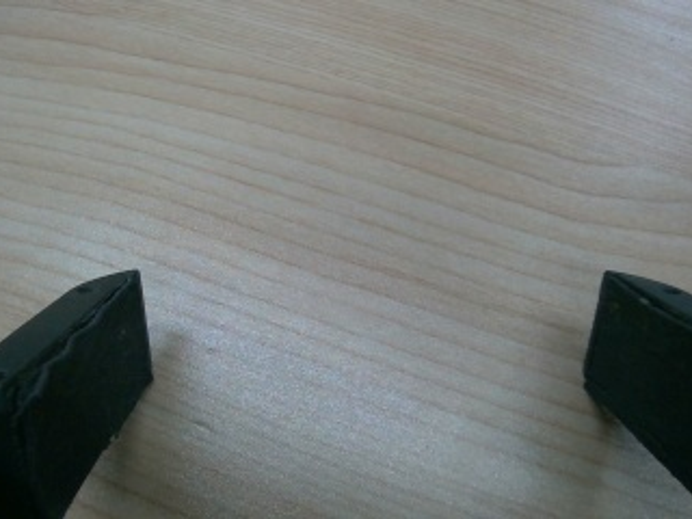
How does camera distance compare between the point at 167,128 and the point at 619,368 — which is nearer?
the point at 619,368

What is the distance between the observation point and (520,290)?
4.15 inches

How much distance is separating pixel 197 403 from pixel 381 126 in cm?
8.3

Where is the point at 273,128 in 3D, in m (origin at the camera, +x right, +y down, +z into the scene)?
(-0.019, -0.035, 0.125)

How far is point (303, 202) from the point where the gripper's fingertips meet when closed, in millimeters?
27

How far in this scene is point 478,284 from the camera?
0.106 metres

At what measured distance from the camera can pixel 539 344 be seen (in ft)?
0.328

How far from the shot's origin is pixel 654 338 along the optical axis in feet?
0.244

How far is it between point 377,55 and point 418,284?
0.244ft

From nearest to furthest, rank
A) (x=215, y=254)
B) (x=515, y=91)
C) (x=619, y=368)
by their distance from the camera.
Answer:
(x=619, y=368) → (x=215, y=254) → (x=515, y=91)

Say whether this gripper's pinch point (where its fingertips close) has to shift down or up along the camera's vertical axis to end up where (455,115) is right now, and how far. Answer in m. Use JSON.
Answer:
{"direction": "up", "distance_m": 0.048}

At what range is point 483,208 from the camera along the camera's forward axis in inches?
4.53

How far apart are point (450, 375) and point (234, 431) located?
0.146 ft

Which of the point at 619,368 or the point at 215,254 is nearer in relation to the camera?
the point at 619,368

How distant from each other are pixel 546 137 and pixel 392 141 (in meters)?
0.041

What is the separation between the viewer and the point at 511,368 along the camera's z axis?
0.097 metres

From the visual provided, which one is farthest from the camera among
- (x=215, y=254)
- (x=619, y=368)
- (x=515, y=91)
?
(x=515, y=91)

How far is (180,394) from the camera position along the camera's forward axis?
92mm

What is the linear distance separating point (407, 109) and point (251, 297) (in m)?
0.068

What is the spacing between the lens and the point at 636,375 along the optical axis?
78 mm

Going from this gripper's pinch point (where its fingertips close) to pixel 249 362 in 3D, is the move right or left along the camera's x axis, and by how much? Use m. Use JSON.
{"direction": "left", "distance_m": 0.024}

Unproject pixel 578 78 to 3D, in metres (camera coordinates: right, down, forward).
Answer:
(0.067, -0.052, 0.137)

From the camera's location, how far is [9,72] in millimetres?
131

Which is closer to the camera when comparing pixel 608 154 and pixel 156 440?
pixel 156 440

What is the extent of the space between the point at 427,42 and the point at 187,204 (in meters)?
0.087

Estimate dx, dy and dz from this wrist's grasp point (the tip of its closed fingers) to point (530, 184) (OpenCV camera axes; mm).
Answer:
(42, -27, 7)

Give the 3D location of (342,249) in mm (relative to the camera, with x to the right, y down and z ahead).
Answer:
(-1, -2, 109)
